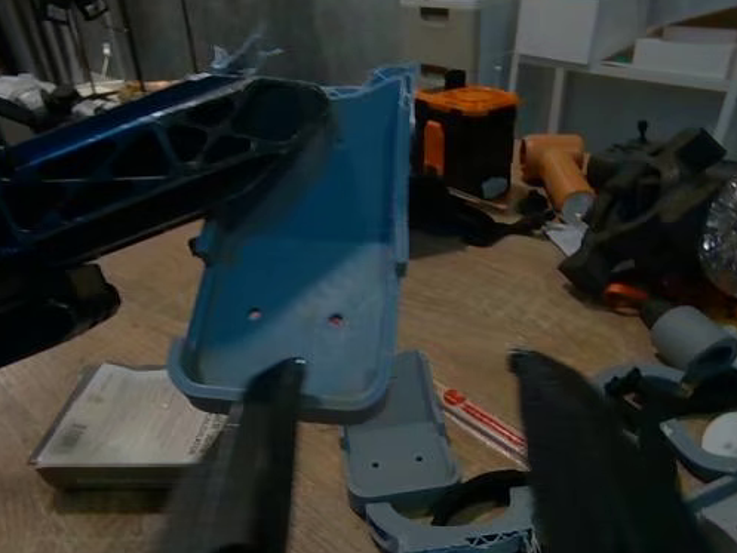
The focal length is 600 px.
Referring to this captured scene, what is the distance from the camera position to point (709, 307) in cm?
33.3

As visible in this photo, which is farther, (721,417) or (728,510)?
(721,417)

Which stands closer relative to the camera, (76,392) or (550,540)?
(550,540)

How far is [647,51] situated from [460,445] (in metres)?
1.168

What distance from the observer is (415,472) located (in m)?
0.245

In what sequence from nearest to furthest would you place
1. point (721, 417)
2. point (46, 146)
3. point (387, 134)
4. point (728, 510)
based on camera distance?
point (46, 146)
point (387, 134)
point (728, 510)
point (721, 417)

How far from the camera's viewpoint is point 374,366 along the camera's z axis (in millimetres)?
127

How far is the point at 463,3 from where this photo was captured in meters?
1.278

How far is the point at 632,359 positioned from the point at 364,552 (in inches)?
6.96

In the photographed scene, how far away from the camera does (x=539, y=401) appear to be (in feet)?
0.322

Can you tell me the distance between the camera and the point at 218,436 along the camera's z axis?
3.39 inches

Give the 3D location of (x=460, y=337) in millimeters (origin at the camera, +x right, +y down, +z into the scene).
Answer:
(53, 35, 343)

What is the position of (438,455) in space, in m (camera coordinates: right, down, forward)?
(0.030, 0.076, 0.252)

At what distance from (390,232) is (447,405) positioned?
0.160 meters

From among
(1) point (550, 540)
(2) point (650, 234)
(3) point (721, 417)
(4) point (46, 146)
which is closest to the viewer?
(1) point (550, 540)

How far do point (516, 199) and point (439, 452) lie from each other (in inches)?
11.42

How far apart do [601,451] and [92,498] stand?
234 millimetres

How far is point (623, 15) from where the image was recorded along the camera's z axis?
1250 mm

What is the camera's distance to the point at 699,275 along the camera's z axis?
0.329 metres

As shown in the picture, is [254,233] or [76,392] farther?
[76,392]

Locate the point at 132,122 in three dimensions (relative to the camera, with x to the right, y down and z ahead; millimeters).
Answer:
(-51, -33, 128)

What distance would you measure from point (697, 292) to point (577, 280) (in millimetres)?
64

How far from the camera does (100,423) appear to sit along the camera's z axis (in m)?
0.259
